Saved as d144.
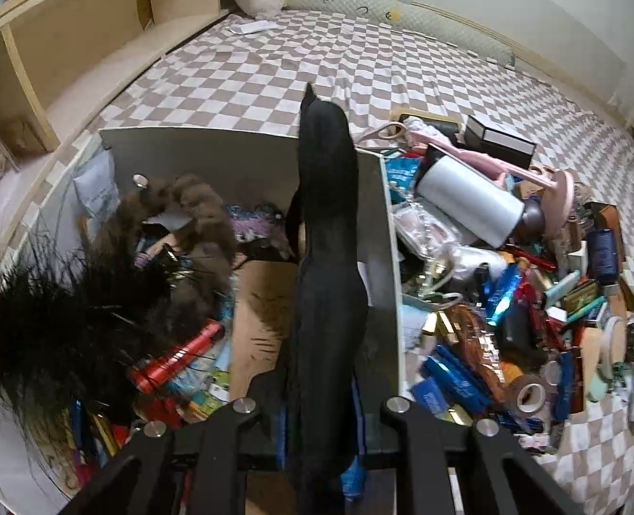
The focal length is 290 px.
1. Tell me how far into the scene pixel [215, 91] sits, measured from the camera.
About 42.9 cm
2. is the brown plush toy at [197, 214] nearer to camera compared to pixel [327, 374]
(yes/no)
No
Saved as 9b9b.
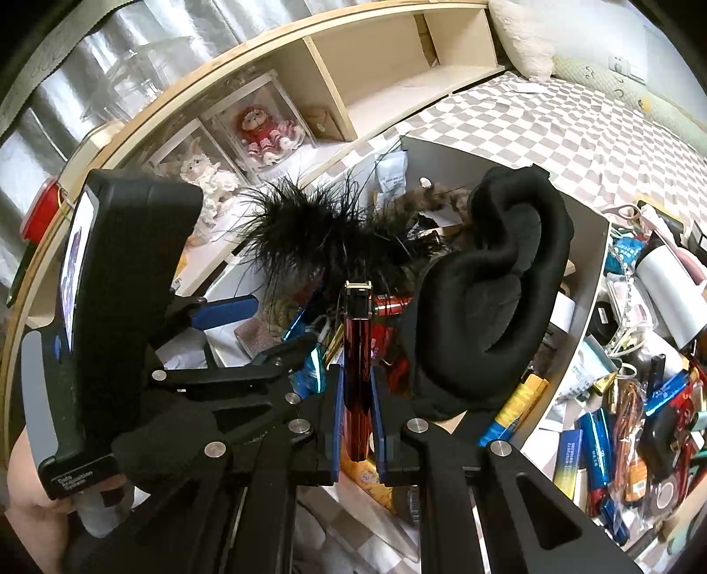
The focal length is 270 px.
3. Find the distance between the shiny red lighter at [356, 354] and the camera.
About 10.9 cm
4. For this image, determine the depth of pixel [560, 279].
About 15.7 cm
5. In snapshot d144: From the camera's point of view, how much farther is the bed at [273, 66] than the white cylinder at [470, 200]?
About 21.1 cm
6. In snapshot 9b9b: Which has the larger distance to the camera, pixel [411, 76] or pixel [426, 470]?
Pixel [411, 76]
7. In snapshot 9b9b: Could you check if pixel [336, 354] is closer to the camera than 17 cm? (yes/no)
No
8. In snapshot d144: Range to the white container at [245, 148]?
About 22.2 cm
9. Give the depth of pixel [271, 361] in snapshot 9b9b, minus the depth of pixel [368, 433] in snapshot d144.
6.9 cm
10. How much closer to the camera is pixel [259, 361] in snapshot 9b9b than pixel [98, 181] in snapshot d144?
6.2 cm
